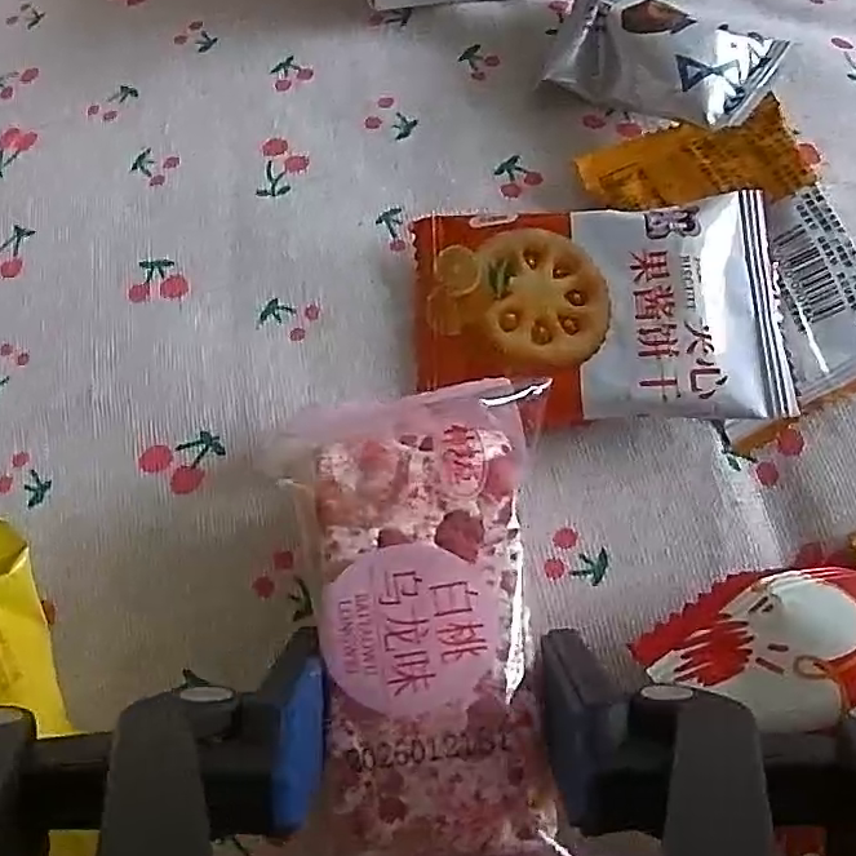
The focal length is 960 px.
Q1. In a frame centered on the pink peach-oolong snack bar with image x pointing right, is the x coordinate of the biscuit pack at (586, 315) positive or negative?
A1. positive

Q2. In a horizontally flipped copy of this photo, is the silver packet at (657, 57) to the left or right of the pink peach-oolong snack bar?
A2. left

Q3. In a left-to-right mirrored copy of this picture, which half holds the orange packet at (696, 160): left or right?
A3. left

Q4. Suppose someone pokes the silver packet at (657, 57) so it slides left in the picture; does it go toward the centre or away from the centre of the frame?
A4. toward the centre

Q5. Trimming the image upward from its lower edge, which of the biscuit pack at (586, 315) or the pink peach-oolong snack bar is the last to be trimmed off?
A5. the biscuit pack

Q6. If a ripple spread out evenly in all directions from the camera, which object would it pass first, the silver packet at (657, 57) or the red-white pack at (780, 638)?
A6. the red-white pack

